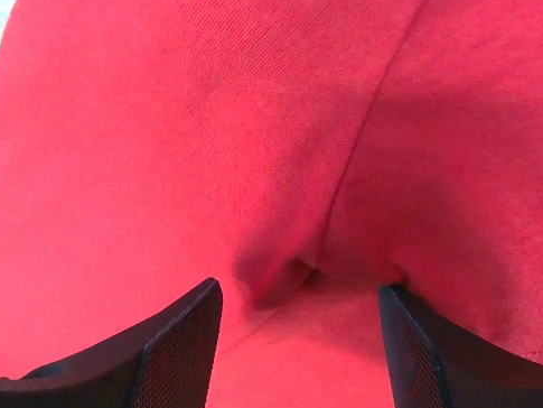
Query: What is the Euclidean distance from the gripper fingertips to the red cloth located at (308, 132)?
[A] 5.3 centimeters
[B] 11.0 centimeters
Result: A
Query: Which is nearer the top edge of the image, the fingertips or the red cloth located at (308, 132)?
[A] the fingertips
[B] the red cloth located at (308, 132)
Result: B
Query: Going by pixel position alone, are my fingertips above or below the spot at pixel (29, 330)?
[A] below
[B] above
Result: B
